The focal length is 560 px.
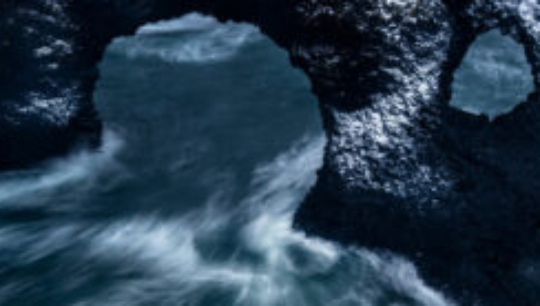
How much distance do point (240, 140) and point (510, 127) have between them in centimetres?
744

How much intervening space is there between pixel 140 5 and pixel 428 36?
18.7ft

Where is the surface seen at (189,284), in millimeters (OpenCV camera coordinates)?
(-1293, 2209, 10601)

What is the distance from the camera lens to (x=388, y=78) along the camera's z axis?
9.13 m

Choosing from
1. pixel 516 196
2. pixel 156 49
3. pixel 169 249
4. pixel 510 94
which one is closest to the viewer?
pixel 516 196

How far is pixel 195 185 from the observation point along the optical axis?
42.9 feet

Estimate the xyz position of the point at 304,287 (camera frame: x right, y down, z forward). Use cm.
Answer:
(65, 220, 992)

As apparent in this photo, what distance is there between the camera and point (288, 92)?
1771 cm

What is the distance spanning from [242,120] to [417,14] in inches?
309

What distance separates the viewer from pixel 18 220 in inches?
481

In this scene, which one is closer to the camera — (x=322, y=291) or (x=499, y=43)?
(x=322, y=291)

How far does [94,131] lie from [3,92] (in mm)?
2354

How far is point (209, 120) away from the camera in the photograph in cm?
1597

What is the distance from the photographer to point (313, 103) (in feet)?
55.2

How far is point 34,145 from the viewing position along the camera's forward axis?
505 inches

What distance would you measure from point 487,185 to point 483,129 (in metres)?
1.06

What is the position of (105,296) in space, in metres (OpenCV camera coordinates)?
(-2.67, 2.33, 10.63)

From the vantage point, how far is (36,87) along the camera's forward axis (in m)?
12.0

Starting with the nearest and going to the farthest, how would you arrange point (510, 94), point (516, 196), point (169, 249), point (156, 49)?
point (516, 196)
point (169, 249)
point (510, 94)
point (156, 49)

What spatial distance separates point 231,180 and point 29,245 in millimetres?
3951

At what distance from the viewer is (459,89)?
1770 cm

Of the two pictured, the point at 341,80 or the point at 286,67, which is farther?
the point at 286,67
